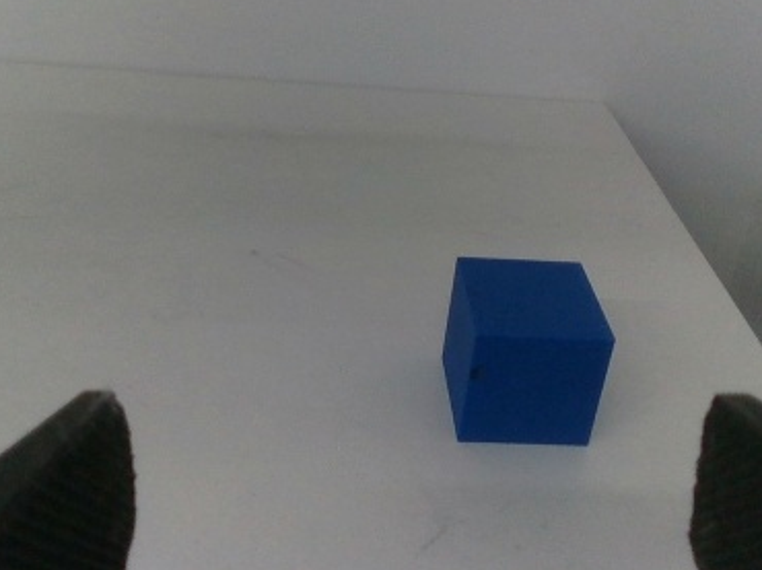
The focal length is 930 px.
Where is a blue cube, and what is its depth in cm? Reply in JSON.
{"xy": [528, 348], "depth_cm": 32.3}
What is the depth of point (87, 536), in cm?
10.2
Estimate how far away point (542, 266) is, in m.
0.361
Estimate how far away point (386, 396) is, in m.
0.363
